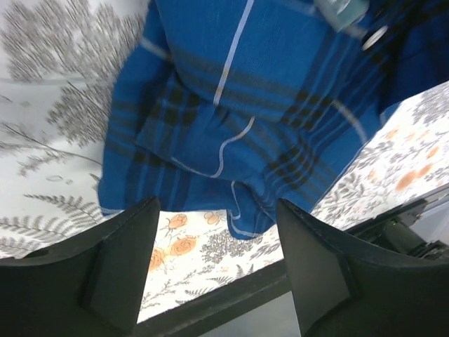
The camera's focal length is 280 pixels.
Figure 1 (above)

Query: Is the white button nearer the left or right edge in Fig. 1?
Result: Right
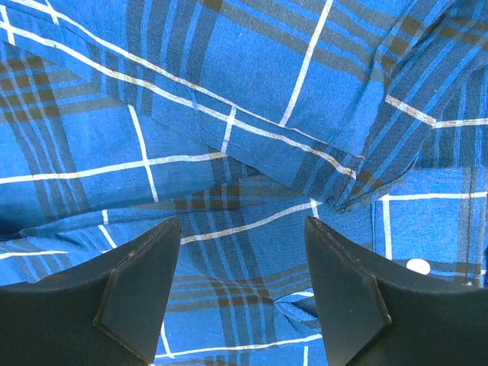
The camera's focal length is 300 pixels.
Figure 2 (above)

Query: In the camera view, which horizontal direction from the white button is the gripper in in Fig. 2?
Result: Left
